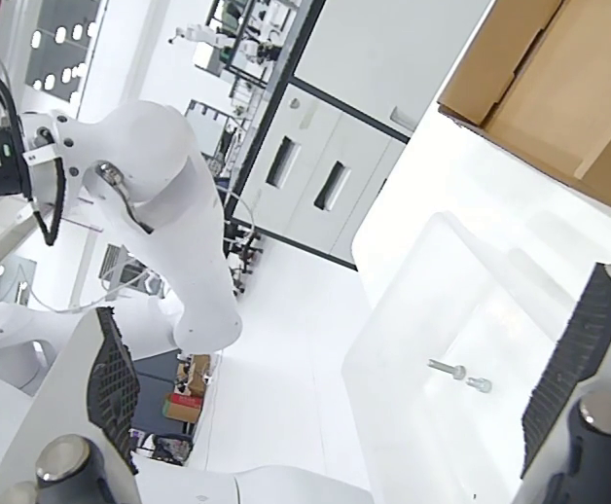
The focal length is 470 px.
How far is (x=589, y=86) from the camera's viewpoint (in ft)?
1.413

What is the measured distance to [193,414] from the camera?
4838 mm

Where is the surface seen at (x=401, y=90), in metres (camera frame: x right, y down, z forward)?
(0.209, -0.370, 1.089)

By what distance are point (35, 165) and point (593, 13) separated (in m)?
0.552

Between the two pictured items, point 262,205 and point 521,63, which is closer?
point 521,63

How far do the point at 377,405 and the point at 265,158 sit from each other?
0.830 metres

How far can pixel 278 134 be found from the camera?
1131mm

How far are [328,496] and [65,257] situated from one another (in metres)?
6.007

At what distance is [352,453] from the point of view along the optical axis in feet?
6.641

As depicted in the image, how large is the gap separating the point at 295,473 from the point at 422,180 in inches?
17.56

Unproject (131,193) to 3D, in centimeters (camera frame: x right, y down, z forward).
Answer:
(-16.1, -5.1, 45.0)

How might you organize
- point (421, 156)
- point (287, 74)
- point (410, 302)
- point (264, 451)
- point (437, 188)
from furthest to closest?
point (264, 451) → point (287, 74) → point (421, 156) → point (437, 188) → point (410, 302)

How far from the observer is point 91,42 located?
5776 millimetres

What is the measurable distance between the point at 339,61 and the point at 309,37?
0.079 m

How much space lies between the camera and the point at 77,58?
5.823 metres

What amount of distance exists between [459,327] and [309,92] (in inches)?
30.34

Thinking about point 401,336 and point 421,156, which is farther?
point 421,156

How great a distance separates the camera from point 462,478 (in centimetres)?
39.2

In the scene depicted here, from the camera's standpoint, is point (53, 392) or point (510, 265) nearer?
point (53, 392)

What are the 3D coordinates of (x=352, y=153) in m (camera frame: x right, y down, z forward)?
(0.104, -0.243, 1.189)

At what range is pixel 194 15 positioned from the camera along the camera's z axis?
576.6cm

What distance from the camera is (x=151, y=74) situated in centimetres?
593.1

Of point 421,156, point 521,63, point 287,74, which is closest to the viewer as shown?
point 521,63
